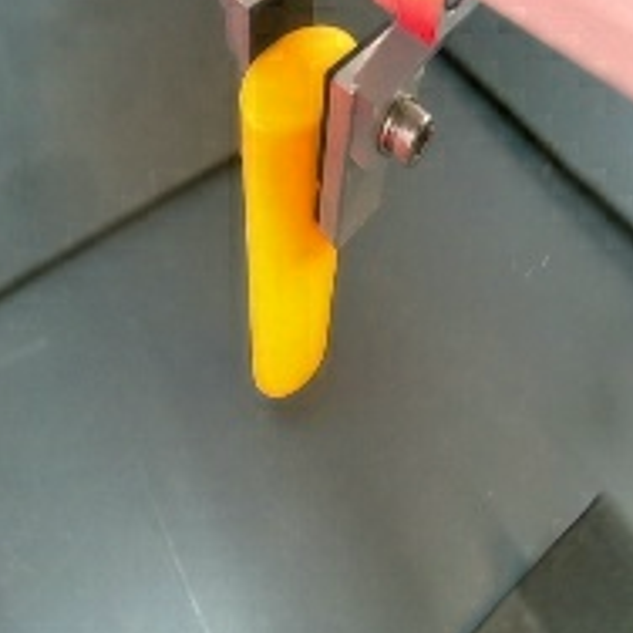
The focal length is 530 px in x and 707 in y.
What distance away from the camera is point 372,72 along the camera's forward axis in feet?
0.357

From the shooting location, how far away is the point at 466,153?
0.308 m

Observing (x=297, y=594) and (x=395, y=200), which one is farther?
(x=395, y=200)

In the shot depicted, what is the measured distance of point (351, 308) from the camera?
25.9cm

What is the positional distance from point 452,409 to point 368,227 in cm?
8.4

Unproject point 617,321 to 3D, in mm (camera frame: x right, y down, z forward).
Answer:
(144, 1, 264)

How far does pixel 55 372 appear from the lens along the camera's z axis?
236mm

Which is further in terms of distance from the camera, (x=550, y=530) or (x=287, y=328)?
(x=550, y=530)

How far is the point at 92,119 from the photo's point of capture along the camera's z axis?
0.253 m

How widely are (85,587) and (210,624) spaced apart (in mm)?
50

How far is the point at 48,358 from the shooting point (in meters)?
0.238

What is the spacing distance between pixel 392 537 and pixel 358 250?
0.109 m

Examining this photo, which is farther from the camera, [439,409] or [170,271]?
[170,271]

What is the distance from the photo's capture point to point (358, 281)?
266mm

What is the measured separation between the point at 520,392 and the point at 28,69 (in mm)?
255

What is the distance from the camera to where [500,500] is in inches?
8.80

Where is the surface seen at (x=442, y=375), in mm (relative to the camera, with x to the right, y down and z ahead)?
(57, 20, 246)

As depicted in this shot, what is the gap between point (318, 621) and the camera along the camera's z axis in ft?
0.656

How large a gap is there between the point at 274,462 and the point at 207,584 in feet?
0.146

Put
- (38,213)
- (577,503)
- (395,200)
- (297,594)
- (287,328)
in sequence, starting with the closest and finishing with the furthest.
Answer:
(287,328) < (297,594) < (577,503) < (38,213) < (395,200)

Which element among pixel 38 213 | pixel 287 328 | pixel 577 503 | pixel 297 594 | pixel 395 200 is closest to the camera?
pixel 287 328

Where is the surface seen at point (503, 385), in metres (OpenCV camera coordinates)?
(0.083, 0.023, 0.245)

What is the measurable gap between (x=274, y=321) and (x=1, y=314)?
15.5 cm
